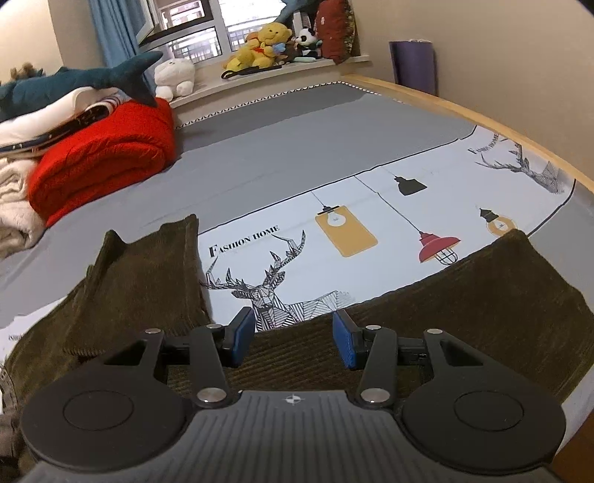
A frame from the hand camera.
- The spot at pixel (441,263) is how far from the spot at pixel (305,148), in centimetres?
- 50.9 centimetres.
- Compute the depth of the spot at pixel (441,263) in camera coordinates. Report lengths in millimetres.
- 377 millimetres.
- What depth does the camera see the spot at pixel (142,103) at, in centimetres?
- 86.8 centimetres.
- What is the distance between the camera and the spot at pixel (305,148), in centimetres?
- 74.1 centimetres.
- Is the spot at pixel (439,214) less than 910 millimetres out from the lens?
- Yes.
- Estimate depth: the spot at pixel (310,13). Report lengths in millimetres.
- 1300 millimetres.
